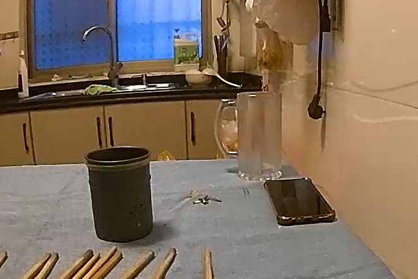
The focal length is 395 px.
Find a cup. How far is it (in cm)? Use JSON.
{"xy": [120, 194], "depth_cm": 44.1}
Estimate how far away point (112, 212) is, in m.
0.446
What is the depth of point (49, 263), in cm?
39.1
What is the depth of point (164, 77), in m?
2.175
